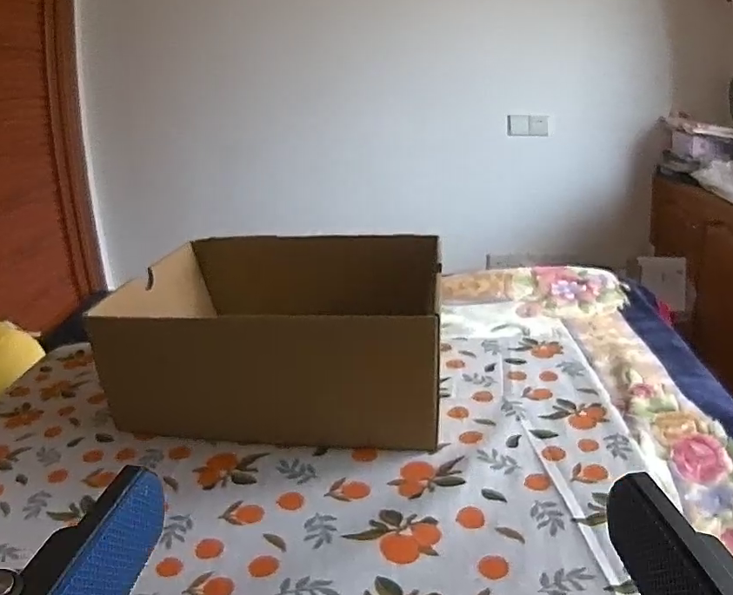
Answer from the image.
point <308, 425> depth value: 43 cm
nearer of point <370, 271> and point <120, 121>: point <370, 271>
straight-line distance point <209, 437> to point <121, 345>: 11 cm
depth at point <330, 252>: 61 cm
